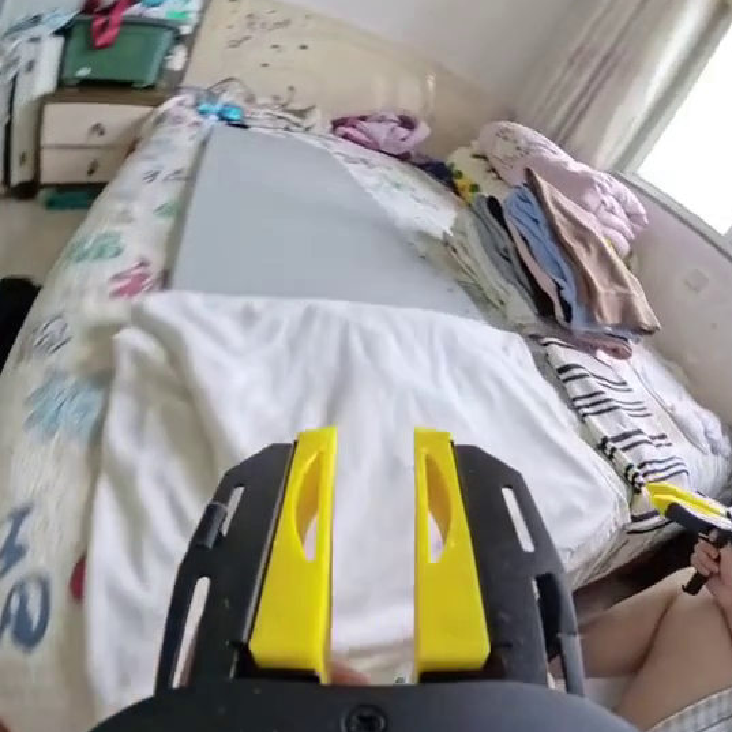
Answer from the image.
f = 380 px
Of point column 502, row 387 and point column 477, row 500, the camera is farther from point column 502, row 387.
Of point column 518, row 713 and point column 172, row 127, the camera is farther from point column 172, row 127.
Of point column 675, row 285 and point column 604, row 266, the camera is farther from point column 675, row 285.
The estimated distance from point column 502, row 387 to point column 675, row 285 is 195 centimetres.
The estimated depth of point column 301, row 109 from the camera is 190 centimetres.
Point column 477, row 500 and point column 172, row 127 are 167 centimetres apart.
